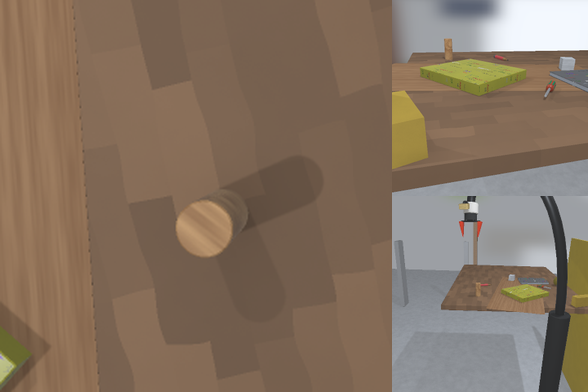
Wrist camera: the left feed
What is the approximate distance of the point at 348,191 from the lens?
1.382 ft

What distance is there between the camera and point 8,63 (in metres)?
0.446

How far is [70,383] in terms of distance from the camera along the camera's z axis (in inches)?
18.00

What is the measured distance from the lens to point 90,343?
0.453 metres

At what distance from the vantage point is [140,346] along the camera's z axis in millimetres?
449

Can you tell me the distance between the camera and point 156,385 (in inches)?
17.68

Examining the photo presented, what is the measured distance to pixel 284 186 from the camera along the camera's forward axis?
42.7 cm
